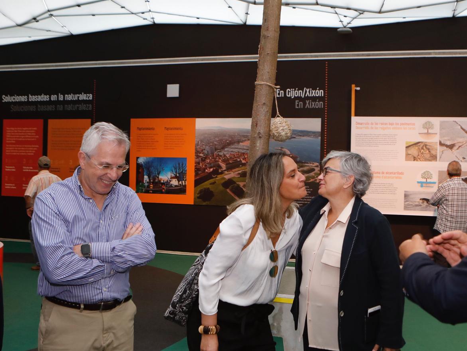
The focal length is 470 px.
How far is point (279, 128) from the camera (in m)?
3.955
